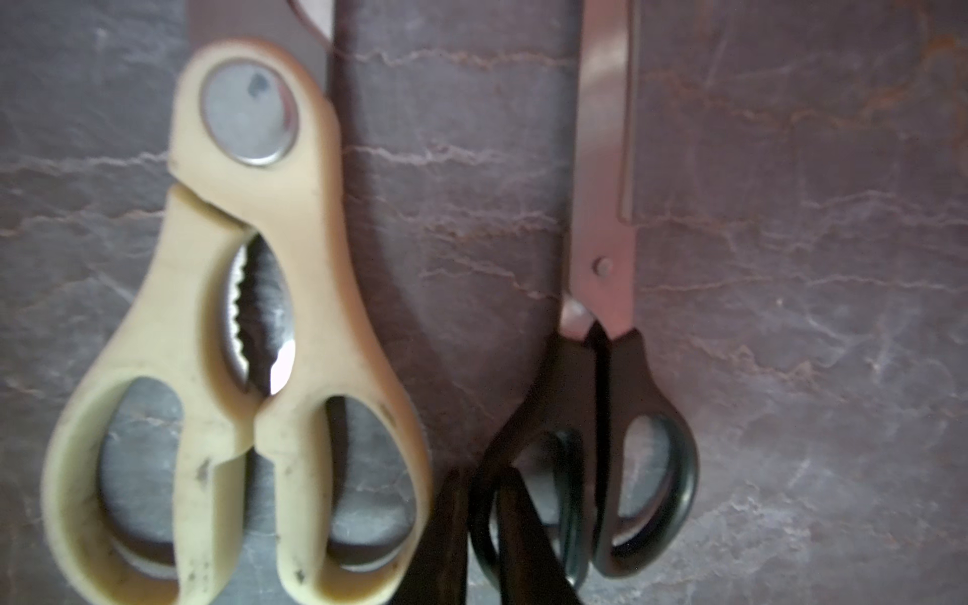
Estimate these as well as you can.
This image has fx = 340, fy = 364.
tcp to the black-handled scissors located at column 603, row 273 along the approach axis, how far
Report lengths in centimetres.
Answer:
Looking down the gripper's axis, the fingertips are behind the black-handled scissors located at column 603, row 273 by 1.3 centimetres.
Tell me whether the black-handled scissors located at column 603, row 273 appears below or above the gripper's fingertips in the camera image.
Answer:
The black-handled scissors located at column 603, row 273 appears above the gripper's fingertips in the camera image.
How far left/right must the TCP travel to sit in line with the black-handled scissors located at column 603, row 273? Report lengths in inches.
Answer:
Taken left-right from the claw, the black-handled scissors located at column 603, row 273 is located 1.1 inches to the right.
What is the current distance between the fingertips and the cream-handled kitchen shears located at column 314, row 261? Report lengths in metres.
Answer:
From the fingertips, the distance to the cream-handled kitchen shears located at column 314, row 261 comes to 0.072 metres.
